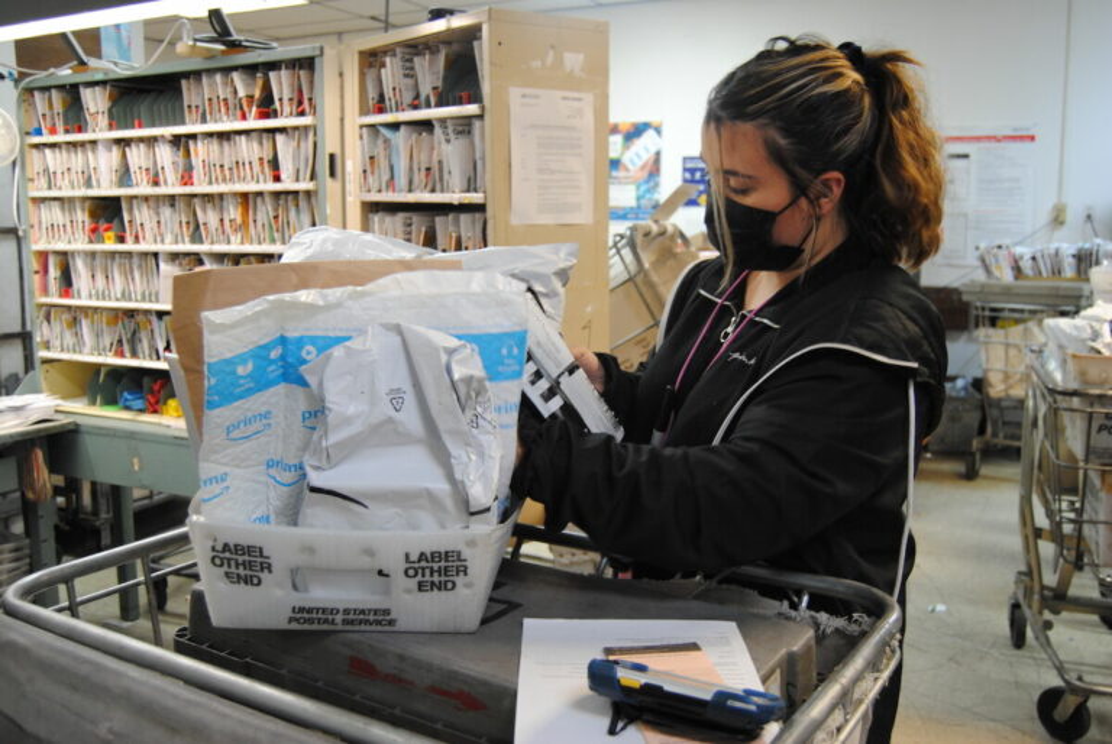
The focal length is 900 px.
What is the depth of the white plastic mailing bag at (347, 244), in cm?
112.2
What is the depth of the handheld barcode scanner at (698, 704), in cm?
73.7
